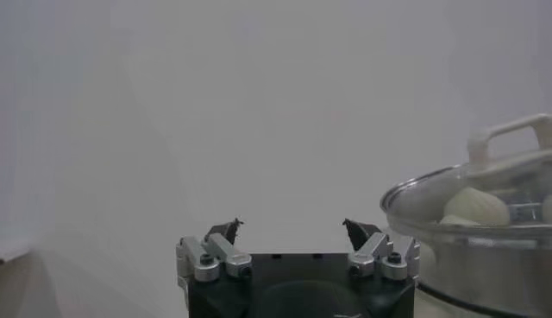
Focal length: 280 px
- real distance the surface at [537, 264] to the baozi at [476, 207] (millimetres): 183
- distance from the surface at [102, 234] to the surface at [255, 42] (millimetres): 508
- greater camera distance (the surface at [381, 154], the baozi at [476, 207]): surface at [381, 154]
- the surface at [102, 234] distance to camera (millimetres): 584
- depth to the surface at [255, 42] (millimetres): 585
- range to the surface at [458, 82] (millimetres): 620
